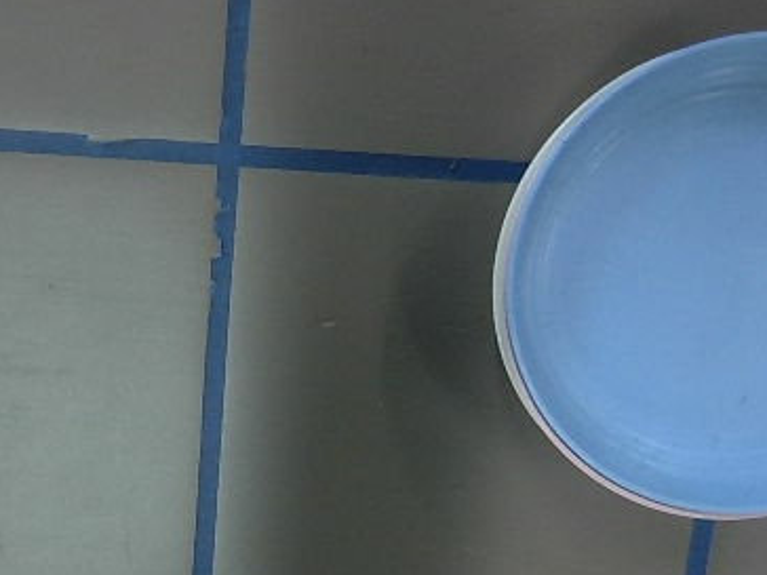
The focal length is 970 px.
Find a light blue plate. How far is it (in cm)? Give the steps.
Pixel: (704, 264)
Endpoints: (701, 45), (701, 514)
Size in pixels = 514 - 45 = 469 px
Real size ~ 20.2 cm
Depth = focal length * real size / size in pixels = 970 * 20.2 / 469 = 41.8 cm
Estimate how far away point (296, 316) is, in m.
0.458
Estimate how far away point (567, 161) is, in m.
0.423
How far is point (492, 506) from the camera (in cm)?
47.5
